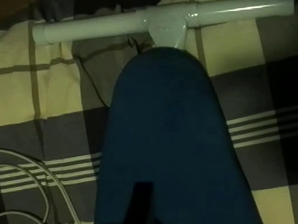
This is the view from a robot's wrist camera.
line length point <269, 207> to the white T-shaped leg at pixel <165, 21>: 0.275 m
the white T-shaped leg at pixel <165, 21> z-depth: 0.552 m
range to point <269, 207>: 0.528 m
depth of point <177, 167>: 0.537 m
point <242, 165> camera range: 0.528 m
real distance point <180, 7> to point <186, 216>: 0.270 m
